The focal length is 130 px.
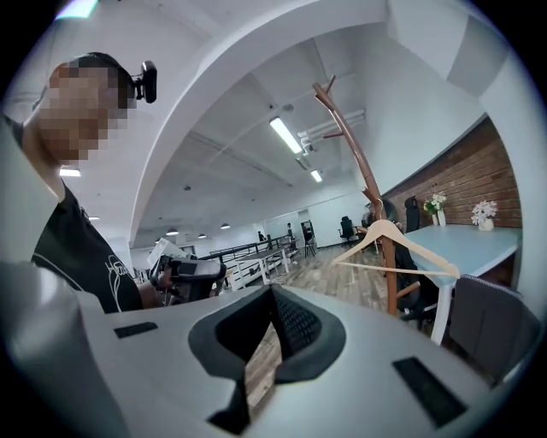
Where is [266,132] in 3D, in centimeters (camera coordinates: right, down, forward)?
(-16.8, -189.0, 247.7)

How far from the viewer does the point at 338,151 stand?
3.63m

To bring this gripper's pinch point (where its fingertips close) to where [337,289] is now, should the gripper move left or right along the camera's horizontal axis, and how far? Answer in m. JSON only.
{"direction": "right", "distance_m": 1.061}

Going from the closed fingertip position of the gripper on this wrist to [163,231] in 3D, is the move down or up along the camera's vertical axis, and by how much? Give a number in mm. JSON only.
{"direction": "down", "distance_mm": 502}

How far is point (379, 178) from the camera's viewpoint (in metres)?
2.32

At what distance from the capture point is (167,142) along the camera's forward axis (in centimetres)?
87.4

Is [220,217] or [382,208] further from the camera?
[220,217]

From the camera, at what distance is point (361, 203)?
4.91 meters

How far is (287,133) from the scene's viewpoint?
6.796ft

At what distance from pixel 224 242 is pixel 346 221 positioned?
5384 millimetres

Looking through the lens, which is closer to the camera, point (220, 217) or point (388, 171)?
point (388, 171)

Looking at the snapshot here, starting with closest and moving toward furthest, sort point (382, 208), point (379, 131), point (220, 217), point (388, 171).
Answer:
point (382, 208)
point (379, 131)
point (388, 171)
point (220, 217)

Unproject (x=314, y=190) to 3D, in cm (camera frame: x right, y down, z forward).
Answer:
(173.5, -127.3, 538.9)

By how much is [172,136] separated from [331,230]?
571.0 cm

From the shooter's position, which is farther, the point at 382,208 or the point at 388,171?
the point at 388,171

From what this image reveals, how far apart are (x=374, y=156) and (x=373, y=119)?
86.0cm

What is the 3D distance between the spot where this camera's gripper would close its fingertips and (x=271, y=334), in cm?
167.6

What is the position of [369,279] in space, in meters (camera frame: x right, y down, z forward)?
(1.618, 1.009, 1.782)

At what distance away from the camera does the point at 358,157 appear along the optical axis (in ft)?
1.19

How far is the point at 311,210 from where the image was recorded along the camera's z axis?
5.44 meters

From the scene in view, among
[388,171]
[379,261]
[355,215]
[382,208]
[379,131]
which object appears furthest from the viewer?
[355,215]

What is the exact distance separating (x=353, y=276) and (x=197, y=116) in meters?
3.14

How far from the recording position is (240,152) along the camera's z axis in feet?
9.62

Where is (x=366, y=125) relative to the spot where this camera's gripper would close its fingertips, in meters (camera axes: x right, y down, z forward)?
(1.785, -1.875, 1.741)

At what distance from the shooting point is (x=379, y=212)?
1.106 feet

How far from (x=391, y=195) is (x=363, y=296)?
2.16 metres

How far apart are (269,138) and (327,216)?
3990 millimetres
